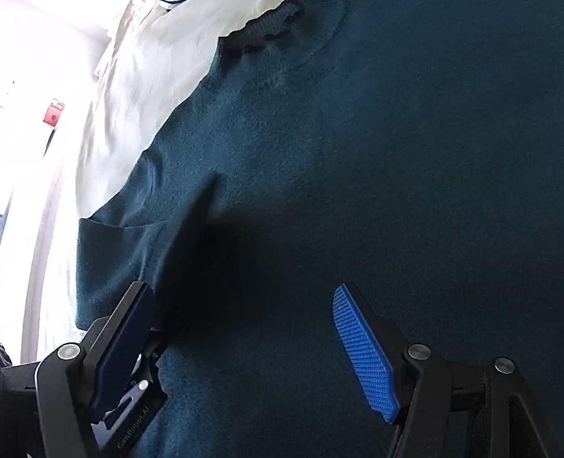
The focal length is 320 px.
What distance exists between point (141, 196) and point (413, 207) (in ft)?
1.026

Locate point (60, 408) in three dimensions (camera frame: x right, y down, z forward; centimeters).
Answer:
(-4.4, 3.8, 4.6)

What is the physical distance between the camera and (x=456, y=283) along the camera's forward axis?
14.1 cm

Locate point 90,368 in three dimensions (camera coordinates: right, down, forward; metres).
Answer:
(-0.045, 0.035, 0.062)

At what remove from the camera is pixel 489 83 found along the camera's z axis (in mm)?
147

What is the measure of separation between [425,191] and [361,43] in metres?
0.137

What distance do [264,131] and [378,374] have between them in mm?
226

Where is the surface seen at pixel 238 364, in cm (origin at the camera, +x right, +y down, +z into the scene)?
(-2.8, 9.3, 20.3)

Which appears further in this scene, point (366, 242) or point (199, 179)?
point (199, 179)

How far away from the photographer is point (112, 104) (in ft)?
2.142

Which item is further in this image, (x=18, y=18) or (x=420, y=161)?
(x=18, y=18)

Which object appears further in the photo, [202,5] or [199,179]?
[202,5]

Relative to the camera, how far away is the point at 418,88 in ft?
0.570

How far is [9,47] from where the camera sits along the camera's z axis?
4.594ft

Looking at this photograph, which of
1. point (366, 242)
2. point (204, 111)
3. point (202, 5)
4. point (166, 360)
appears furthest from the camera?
point (202, 5)

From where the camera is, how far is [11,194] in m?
2.134

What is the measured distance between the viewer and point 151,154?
36.1 cm

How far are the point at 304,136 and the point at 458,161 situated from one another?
116mm

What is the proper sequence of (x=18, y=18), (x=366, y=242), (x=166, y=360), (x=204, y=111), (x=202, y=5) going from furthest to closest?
(x=18, y=18), (x=202, y=5), (x=204, y=111), (x=166, y=360), (x=366, y=242)

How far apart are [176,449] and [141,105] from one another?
1.700 ft

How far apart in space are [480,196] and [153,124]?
42.3 cm

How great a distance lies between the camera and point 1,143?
6.419ft

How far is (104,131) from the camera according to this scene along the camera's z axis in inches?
23.81
